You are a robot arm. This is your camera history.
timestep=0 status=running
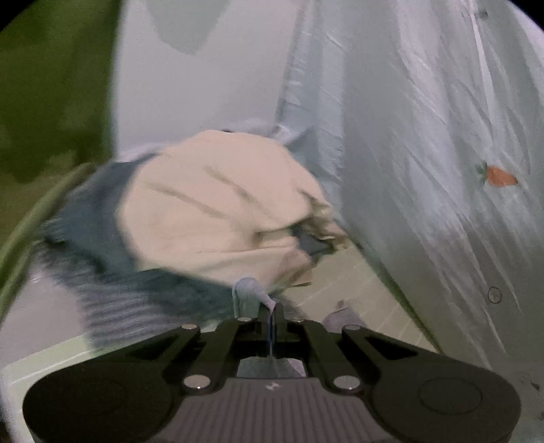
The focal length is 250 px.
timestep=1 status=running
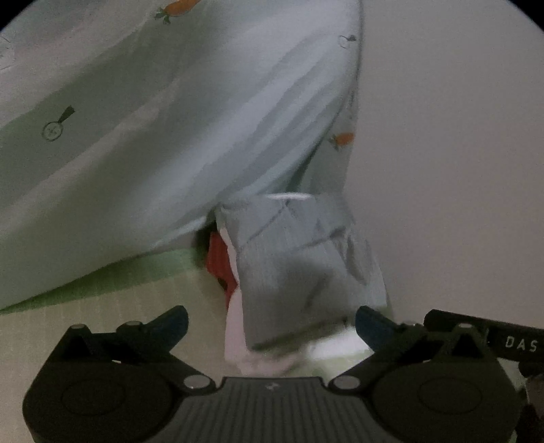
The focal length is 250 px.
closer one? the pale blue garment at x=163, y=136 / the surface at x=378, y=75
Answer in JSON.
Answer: {"answer": "pale blue garment at x=163, y=136"}
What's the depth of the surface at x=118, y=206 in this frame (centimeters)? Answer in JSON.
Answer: {"answer_cm": 32.7}
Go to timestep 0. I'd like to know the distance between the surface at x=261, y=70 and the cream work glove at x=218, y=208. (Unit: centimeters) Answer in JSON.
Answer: {"answer_cm": 37.0}
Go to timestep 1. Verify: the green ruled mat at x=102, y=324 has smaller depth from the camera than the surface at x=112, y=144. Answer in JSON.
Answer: {"answer": false}
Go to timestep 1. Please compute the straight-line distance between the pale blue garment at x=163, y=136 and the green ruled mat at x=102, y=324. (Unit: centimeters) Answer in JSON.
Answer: {"answer_cm": 29.6}
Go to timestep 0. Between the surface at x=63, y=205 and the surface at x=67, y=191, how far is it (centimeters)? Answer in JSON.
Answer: {"answer_cm": 5.9}
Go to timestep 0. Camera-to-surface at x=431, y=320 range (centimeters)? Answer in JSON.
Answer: {"answer_cm": 37.8}
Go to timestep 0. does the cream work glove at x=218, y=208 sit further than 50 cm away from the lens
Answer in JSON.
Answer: {"answer": false}
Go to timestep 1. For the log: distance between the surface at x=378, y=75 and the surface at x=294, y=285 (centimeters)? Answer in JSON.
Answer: {"answer_cm": 40.8}
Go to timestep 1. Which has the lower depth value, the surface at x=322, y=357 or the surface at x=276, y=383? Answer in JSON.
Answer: {"answer": "surface at x=276, y=383"}
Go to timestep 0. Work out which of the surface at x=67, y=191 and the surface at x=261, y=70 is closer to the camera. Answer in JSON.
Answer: {"answer": "surface at x=67, y=191"}
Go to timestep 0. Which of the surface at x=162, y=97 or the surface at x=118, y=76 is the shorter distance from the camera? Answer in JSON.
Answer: {"answer": "surface at x=118, y=76"}
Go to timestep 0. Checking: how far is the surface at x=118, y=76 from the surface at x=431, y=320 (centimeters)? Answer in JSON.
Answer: {"answer_cm": 68.1}
